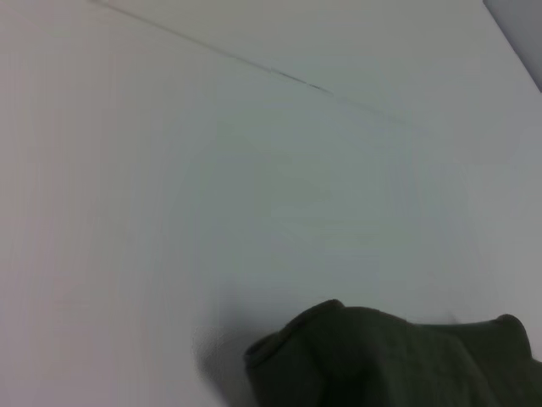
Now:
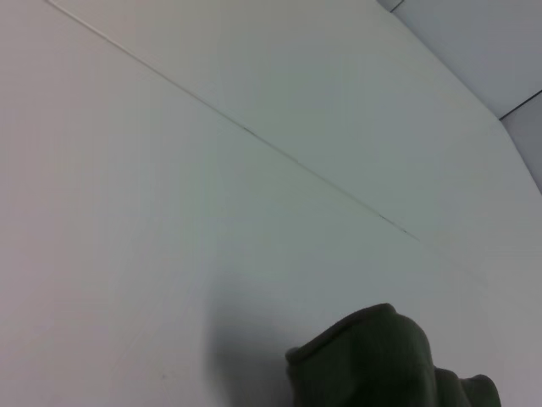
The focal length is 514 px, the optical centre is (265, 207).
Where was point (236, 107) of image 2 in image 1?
out of view
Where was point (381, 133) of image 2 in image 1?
out of view
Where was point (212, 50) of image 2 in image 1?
out of view
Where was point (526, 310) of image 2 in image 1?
[473, 147]
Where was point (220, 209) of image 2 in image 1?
[39, 101]
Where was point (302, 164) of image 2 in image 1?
[170, 26]
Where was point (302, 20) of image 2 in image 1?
out of view
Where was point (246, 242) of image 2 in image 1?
[83, 138]
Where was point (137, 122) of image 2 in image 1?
out of view
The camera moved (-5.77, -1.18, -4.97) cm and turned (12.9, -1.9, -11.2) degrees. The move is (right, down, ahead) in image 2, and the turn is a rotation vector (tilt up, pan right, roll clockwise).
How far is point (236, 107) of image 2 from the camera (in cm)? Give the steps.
Match in image 1: out of view, so can't triangulate
Depth ~ 35.1 cm
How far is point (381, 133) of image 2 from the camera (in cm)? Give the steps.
Match in image 1: out of view, so can't triangulate
Depth ~ 53.5 cm
